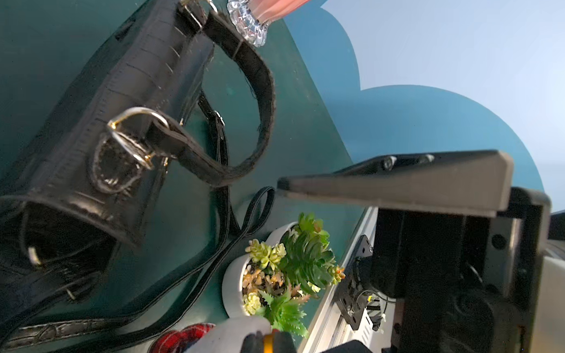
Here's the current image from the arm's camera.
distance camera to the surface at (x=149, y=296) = 22.9 centimeters.
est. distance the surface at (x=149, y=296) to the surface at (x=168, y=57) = 18.3 centimeters.
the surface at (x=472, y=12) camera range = 52.3 centimeters.
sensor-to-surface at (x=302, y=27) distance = 66.5 centimeters.
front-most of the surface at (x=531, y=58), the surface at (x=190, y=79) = The surface at (x=190, y=79).
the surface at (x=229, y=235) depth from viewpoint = 31.2 centimeters.
